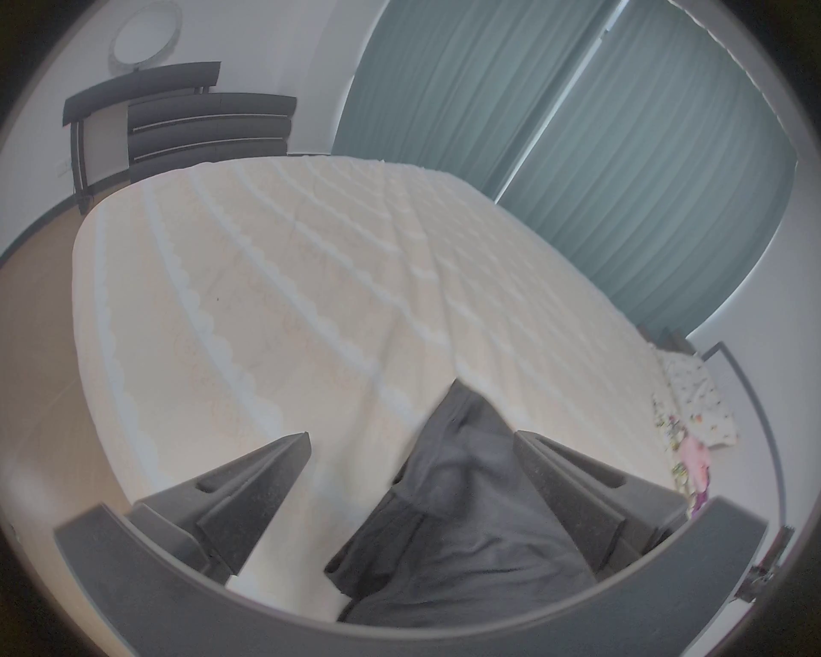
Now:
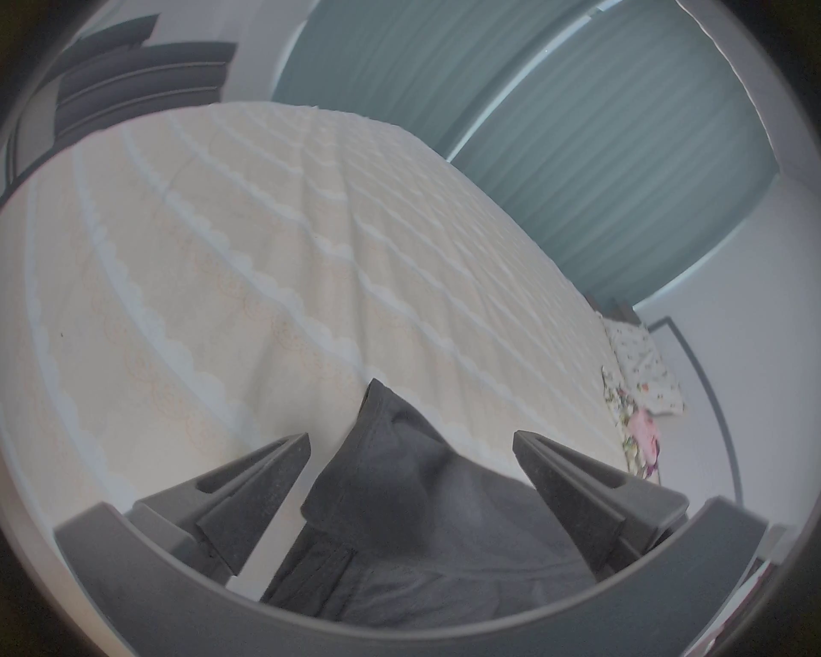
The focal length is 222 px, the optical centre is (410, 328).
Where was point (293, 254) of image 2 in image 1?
[397, 275]
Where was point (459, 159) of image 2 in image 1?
[506, 200]
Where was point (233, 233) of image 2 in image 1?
[353, 257]
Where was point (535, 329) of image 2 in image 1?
[583, 349]
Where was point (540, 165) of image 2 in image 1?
[583, 199]
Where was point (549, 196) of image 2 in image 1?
[594, 229]
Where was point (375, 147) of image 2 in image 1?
[437, 195]
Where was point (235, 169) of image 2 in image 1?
[340, 210]
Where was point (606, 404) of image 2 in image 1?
[656, 429]
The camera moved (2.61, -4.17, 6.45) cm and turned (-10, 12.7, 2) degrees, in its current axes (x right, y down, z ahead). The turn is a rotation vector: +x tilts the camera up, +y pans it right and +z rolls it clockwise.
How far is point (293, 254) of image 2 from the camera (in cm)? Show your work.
In image 1: (397, 275)
Lens distortion: too large to triangulate
Depth ~ 16.9 cm
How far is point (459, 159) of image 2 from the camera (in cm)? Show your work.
In image 1: (506, 200)
Lens distortion: too large to triangulate
Depth ~ 115.9 cm
